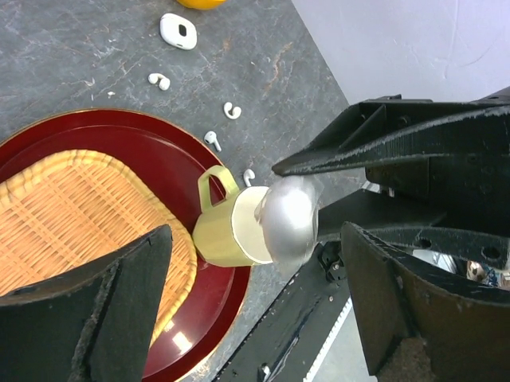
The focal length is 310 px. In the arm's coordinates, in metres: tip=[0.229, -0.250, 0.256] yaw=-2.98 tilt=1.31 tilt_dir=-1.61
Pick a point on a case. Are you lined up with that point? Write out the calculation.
Case: pixel (172, 32)
Going straight down, the gripper lands at: (256, 231)
Gap right in the picture: about 0.012 m (measured in the arm's xy plane; from this camera angle, the point appears left of the landing spot)
Gap up in the picture: about 0.329 m
Picture right, in the arm's axes = (cos(yaw), sin(yaw)) = (cos(-2.98), sin(-2.98)) = (-0.987, -0.161)
Picture up, in the arm's axes = (-sin(yaw), cos(yaw)) = (0.161, -0.987)
Move = gap right * picture right + gap up * picture up = 0.012 * (-0.987, -0.161) + 0.329 * (0.161, -0.987) = (0.041, -0.327) m
New position = tip + move = (0.229, -0.250) + (0.041, -0.327) = (0.270, -0.577) m
Distance to move = sqrt(0.041^2 + (-0.327)^2) = 0.330 m
Lined up (within 0.02 m)? 0.330 >= 0.02, so no
